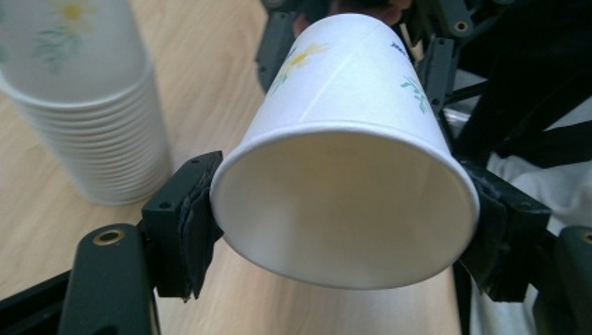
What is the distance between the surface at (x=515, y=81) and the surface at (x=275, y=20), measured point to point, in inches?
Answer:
Approx. 15.1 inches.
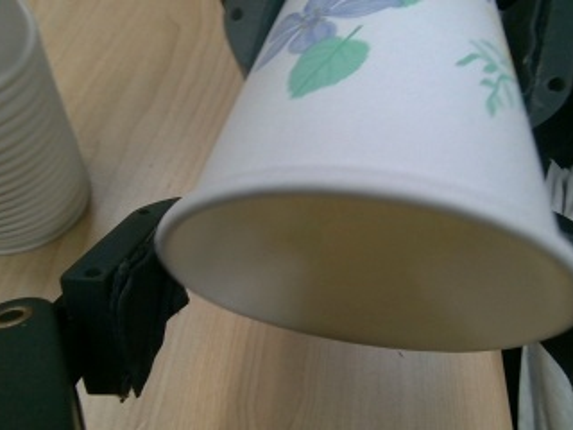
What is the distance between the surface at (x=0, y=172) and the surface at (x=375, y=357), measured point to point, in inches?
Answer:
Approx. 7.4 inches.
